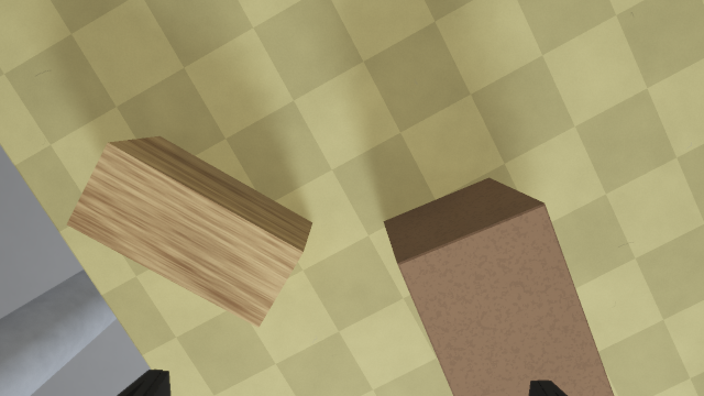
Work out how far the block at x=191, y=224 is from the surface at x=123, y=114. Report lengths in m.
The distance is about 0.100 meters.
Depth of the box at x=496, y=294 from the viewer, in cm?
Roughly 21.6 centimeters from the viewpoint.
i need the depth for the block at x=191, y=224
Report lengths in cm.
23.2 centimeters or so.
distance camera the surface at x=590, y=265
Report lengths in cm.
Its depth is about 30.3 centimeters.
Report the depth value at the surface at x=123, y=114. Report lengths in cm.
Somewhere near 28.5 centimeters.
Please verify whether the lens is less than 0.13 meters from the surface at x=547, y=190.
no
